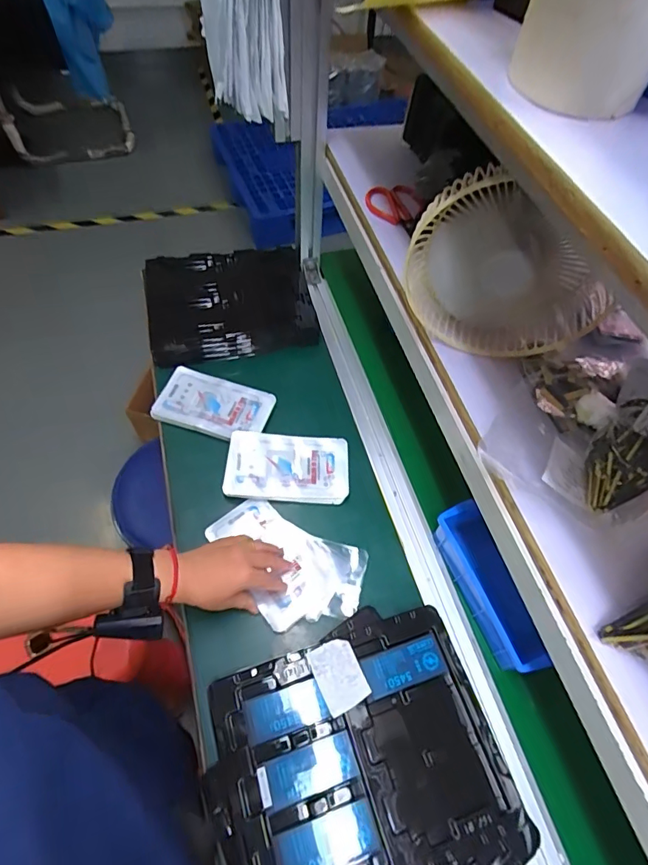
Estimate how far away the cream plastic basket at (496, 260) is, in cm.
46.3
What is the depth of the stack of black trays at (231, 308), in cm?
82.9
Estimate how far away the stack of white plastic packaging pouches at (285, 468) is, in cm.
68.4
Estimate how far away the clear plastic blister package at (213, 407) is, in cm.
73.2
